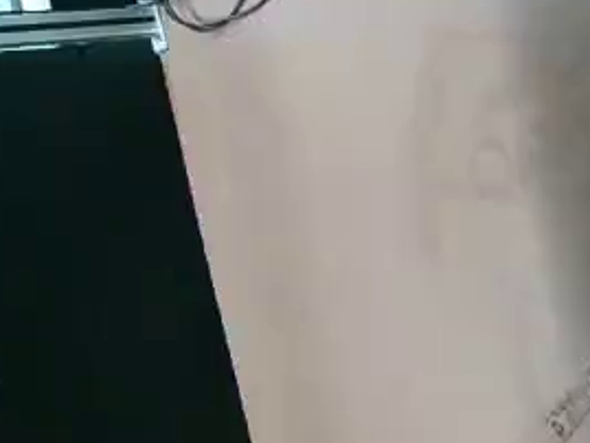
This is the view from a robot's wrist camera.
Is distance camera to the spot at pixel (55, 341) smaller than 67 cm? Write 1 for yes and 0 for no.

0

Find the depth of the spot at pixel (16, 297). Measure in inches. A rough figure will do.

about 53 in

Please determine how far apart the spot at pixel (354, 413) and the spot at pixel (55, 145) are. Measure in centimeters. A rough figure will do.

about 63 cm

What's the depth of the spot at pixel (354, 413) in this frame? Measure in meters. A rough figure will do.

about 1.13 m

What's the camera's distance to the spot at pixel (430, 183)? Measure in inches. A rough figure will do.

about 35 in

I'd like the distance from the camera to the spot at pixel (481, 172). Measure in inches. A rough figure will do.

about 32 in

